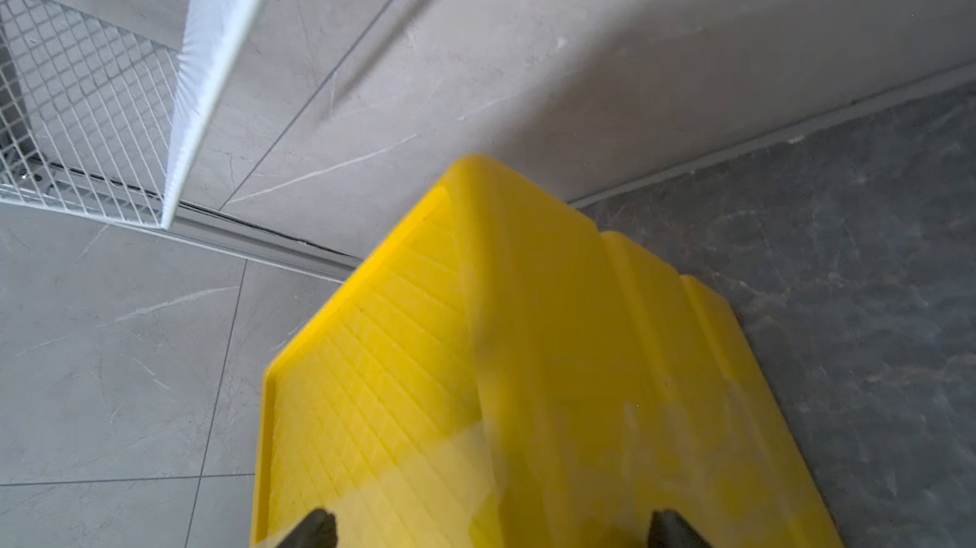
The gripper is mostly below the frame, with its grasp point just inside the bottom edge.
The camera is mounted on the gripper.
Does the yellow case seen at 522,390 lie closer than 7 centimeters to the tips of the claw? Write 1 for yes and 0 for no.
1

